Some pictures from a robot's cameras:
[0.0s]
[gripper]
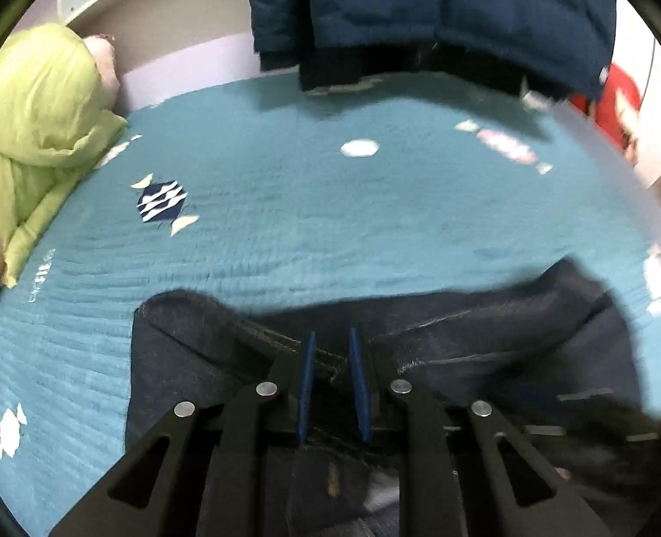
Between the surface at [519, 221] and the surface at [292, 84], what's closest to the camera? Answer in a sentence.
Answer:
The nearer one is the surface at [519, 221].
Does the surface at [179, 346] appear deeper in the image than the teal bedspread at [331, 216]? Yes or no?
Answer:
No.
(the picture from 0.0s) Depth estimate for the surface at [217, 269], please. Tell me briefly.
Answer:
Around 21 cm.
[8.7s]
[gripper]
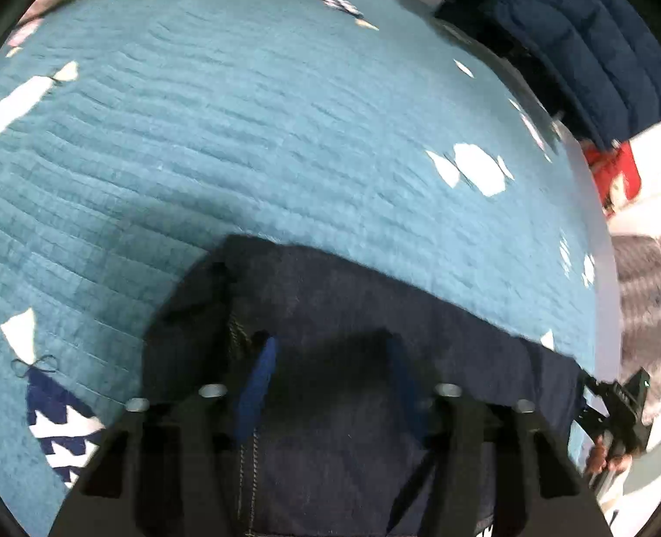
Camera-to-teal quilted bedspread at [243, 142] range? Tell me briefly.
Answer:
16 cm, roughly.
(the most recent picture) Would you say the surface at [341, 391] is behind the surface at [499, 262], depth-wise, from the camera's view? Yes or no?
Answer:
No.
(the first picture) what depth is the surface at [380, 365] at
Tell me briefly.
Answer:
9 cm, roughly.
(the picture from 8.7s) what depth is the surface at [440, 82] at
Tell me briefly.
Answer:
Looks like 29 cm.
